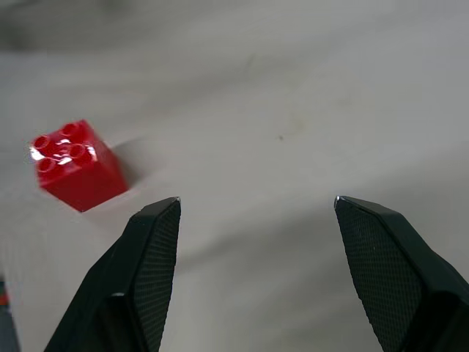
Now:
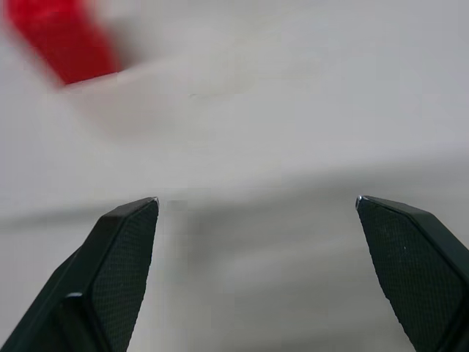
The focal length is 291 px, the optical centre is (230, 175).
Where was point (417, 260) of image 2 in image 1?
on the gripper
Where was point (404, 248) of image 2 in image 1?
on the gripper
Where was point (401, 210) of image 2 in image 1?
on the gripper
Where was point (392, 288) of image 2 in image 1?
on the gripper
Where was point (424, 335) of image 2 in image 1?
on the gripper
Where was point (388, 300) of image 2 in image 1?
on the gripper
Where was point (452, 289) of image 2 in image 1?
on the gripper
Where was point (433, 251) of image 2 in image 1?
on the gripper
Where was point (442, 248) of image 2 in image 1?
on the gripper
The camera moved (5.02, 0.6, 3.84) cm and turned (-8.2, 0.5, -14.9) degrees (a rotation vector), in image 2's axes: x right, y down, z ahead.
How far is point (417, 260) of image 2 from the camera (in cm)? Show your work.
In image 1: it moves with the camera, so can't triangulate
Depth ≈ 7.0 cm
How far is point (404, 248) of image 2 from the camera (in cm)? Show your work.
In image 1: it moves with the camera, so can't triangulate
Depth ≈ 7.4 cm
